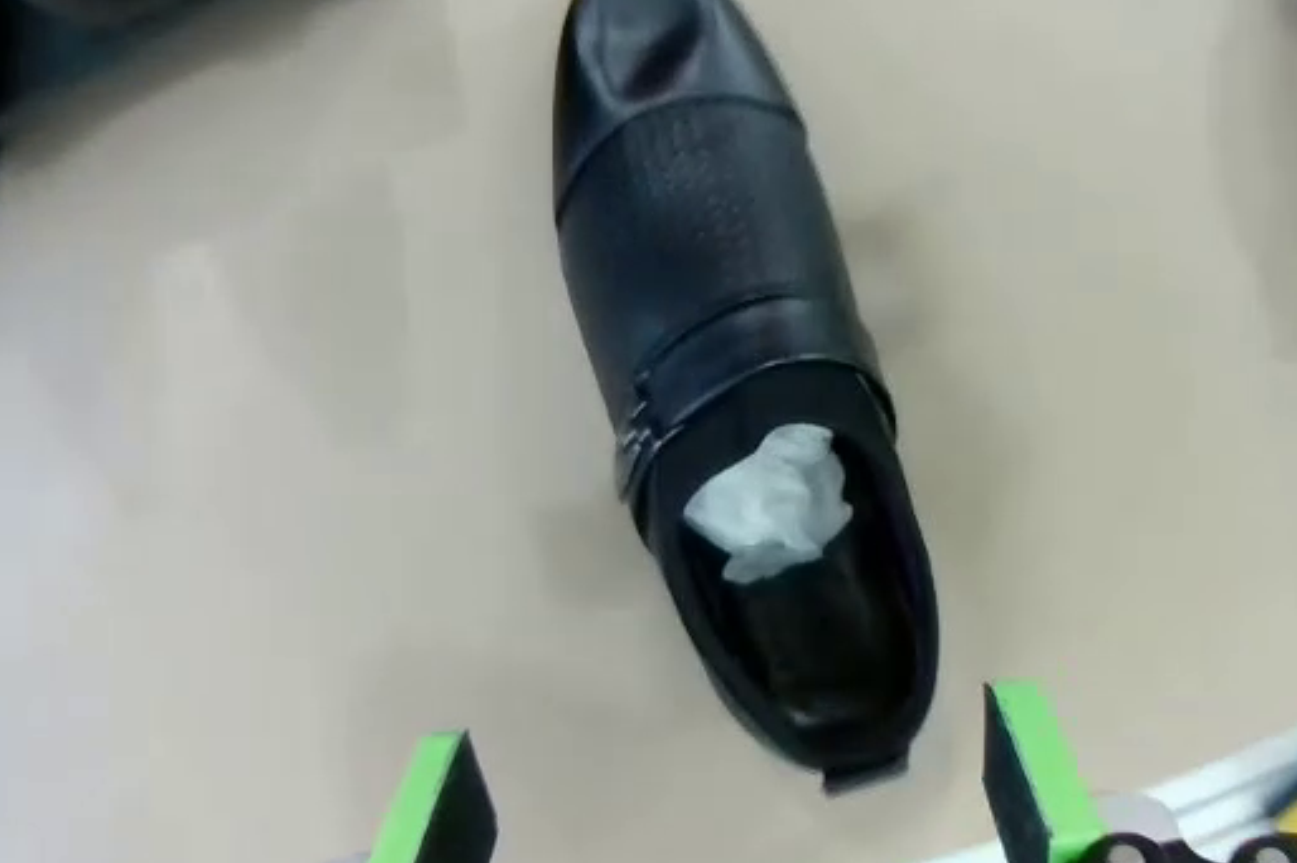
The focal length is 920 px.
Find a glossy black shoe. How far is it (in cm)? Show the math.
Pixel: (705, 276)
Edge pixels: (607, 405), (860, 327)
Size in pixels = sqrt((860 - 607)^2 + (405 - 327)^2) = 265 px
True size ≈ 7.8 cm
Depth = focal length * true size / size in pixels = 920 * 7.8 / 265 = 27.1 cm
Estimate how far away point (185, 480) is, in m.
0.328
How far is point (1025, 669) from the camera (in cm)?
34.0
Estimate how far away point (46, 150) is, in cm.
30.3
